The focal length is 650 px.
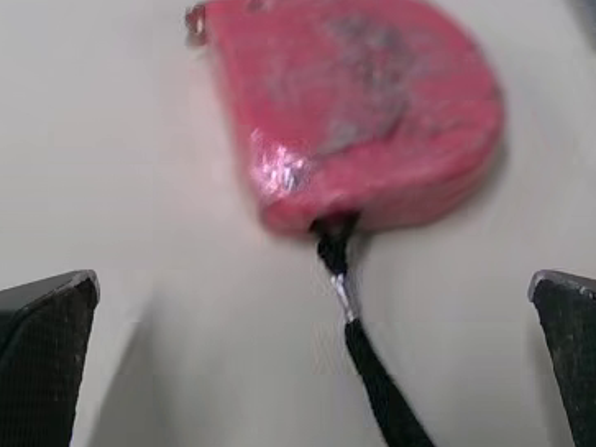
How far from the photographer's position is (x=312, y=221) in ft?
0.404

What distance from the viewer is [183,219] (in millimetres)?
128

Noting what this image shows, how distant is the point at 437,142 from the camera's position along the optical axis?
12.4 centimetres

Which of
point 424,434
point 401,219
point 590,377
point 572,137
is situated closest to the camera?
point 590,377

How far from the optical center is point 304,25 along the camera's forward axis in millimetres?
139

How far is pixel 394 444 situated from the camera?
10.8cm

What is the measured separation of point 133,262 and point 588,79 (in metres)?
0.118

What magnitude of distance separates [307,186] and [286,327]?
2.6cm

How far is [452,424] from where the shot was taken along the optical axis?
109 mm

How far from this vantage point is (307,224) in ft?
0.407

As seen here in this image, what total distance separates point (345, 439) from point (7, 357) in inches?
2.40

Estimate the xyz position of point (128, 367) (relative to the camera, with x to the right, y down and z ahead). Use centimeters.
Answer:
(-3.0, 2.5, 11.1)

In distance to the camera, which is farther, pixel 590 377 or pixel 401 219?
pixel 401 219

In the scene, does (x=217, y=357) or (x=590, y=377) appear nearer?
(x=590, y=377)

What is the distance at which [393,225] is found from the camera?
0.130 meters

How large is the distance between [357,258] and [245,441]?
4.1 centimetres

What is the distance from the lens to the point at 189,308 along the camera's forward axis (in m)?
0.118

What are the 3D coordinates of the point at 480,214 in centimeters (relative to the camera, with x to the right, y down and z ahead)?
(3.7, -0.2, 13.6)

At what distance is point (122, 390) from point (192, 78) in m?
0.074

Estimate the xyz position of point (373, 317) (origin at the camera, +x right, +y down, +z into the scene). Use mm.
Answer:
(14, 17, 120)

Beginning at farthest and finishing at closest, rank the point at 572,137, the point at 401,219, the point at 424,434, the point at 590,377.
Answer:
the point at 572,137, the point at 401,219, the point at 424,434, the point at 590,377

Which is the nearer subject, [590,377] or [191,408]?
[590,377]
